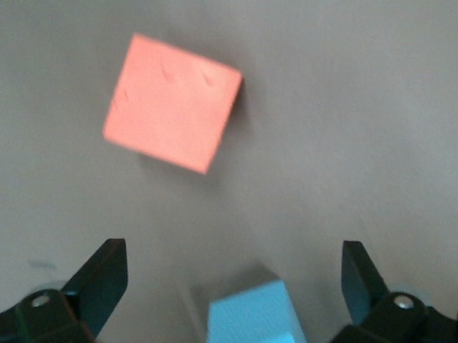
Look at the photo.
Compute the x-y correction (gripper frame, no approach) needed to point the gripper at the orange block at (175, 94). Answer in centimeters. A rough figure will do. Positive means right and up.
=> (-3, 8)
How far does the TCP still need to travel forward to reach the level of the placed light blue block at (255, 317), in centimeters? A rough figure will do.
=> 8
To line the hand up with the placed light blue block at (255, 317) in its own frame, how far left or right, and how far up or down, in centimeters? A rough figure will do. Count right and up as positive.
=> (1, -8)
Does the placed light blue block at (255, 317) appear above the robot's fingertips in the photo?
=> no
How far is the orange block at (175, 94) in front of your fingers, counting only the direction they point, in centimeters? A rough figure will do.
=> 4
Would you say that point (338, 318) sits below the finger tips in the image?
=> yes
